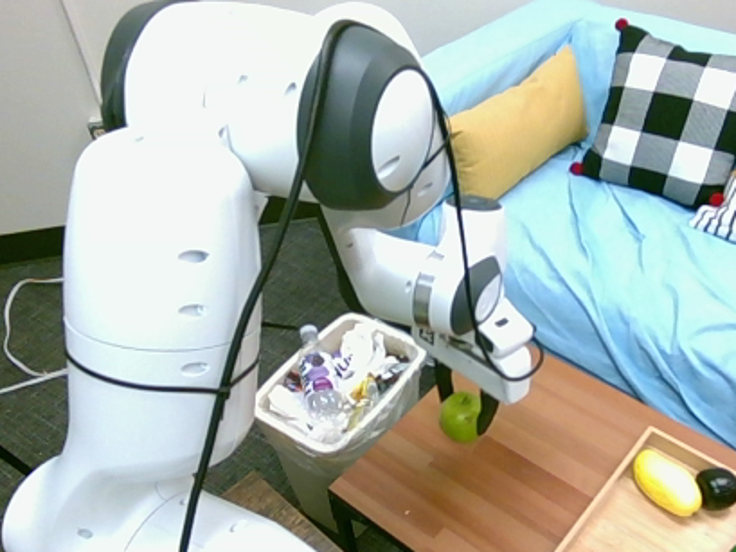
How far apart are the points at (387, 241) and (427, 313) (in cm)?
9.7
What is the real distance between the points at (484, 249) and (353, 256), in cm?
15.5
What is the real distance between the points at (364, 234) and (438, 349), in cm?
30.1
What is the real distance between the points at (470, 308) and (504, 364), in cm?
13.3
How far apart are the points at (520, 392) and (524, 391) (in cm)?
0.7
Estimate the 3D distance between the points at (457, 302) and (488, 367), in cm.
17.7
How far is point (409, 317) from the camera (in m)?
0.813
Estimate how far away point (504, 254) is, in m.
0.866
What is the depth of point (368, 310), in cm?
83.0
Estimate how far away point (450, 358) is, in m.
0.989
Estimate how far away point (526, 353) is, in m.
0.907
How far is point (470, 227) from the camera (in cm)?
80.9
